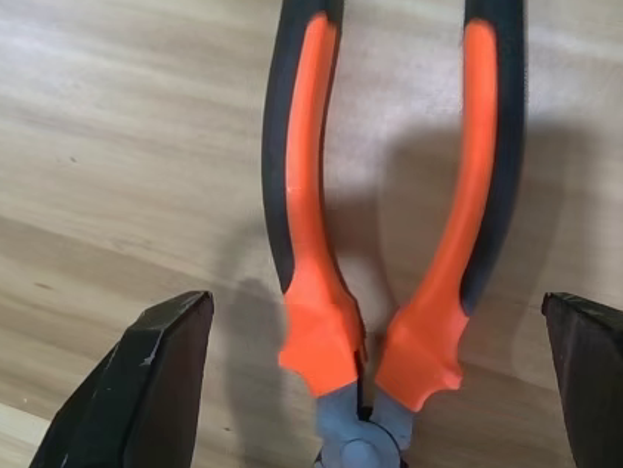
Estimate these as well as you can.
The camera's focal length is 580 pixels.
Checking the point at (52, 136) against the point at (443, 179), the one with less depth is the point at (443, 179).
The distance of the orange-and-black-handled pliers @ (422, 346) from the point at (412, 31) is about 7.6 cm.
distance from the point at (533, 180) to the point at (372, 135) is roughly 4.1 cm
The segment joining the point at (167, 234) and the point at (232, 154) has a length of 2.9 cm.
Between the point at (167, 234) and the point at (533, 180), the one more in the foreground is the point at (533, 180).
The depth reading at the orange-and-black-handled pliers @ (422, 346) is 12.9 cm.
